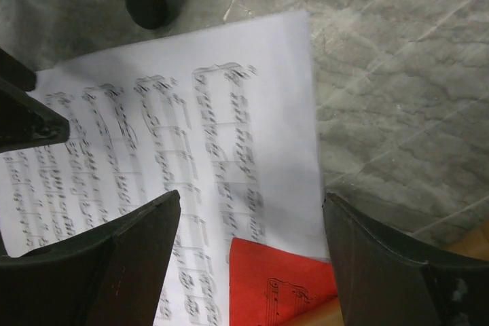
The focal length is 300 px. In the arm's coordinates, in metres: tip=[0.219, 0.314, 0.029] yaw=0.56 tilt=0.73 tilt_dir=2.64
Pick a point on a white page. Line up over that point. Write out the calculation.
White page: at (187, 106)
Spot straight below the gripper: (264, 187)
Gap right in the picture: about -0.048 m
Gap up in the picture: about 0.044 m
Picture right, in the arm's axes = (cos(yaw), sin(yaw)) = (cos(0.56), sin(0.56)) = (0.847, 0.531)
Picture up, in the arm's axes = (-sin(yaw), cos(yaw)) = (-0.531, 0.847)
Move = gap right * picture right + gap up * picture up = -0.048 * (0.847, 0.531) + 0.044 * (-0.531, 0.847) = (-0.064, 0.012) m
New position = tip + move = (0.219, 0.314) + (-0.064, 0.012) = (0.155, 0.326) m
Length of the move = sqrt((-0.064)^2 + 0.012^2) = 0.065 m
Lined up already (within 0.02 m)? 0.065 >= 0.02, so no
